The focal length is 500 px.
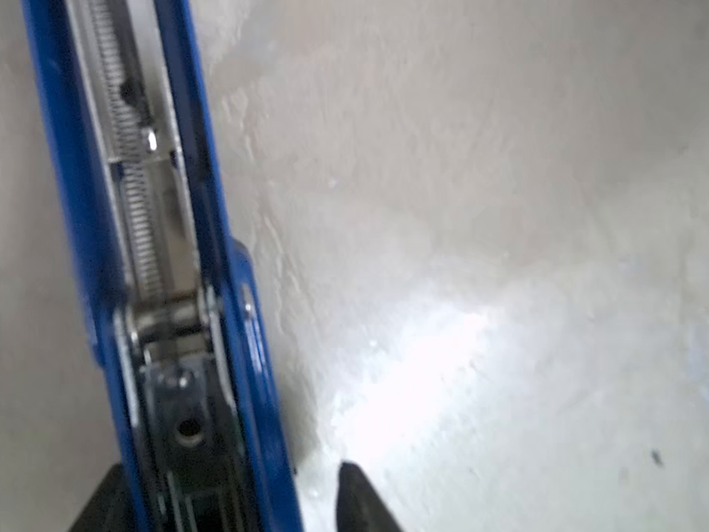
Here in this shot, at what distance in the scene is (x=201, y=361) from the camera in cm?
8.0

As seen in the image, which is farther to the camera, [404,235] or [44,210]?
[404,235]

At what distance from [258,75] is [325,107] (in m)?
0.015

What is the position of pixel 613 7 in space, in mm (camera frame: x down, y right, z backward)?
(-51, 52, -115)

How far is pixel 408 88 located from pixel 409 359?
5.4 cm

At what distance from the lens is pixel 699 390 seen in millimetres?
139

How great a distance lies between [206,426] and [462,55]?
84 millimetres

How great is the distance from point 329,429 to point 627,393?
2.70 inches

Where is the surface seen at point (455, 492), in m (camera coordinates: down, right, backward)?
(0.047, 0.020, -0.126)

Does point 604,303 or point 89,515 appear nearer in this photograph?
point 89,515

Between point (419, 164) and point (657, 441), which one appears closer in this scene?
point (419, 164)

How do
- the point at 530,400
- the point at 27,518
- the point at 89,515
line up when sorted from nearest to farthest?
the point at 89,515 → the point at 27,518 → the point at 530,400

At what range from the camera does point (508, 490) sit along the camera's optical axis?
0.425 ft

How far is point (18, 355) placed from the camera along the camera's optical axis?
91 mm

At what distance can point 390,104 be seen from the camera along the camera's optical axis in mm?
105

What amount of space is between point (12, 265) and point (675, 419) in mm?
150

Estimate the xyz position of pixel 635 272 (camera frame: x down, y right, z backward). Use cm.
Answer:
(0.0, 5.9, -12.8)

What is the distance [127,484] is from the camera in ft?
0.274

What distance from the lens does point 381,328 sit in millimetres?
113

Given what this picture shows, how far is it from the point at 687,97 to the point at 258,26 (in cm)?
9.4

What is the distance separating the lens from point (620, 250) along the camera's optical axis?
0.414ft

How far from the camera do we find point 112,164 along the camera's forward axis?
74mm

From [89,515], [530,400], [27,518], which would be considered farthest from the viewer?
[530,400]
